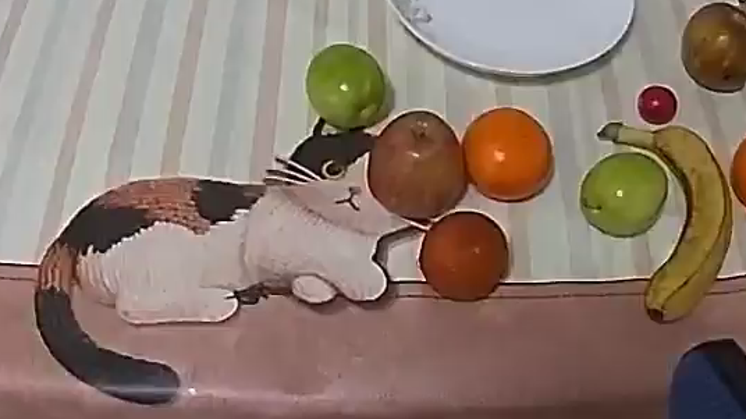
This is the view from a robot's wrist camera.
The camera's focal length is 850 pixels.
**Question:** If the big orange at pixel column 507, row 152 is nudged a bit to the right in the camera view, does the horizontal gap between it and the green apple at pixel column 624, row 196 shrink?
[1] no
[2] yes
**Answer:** [2]

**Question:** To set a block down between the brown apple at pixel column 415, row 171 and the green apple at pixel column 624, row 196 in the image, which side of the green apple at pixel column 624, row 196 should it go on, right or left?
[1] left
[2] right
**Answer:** [1]

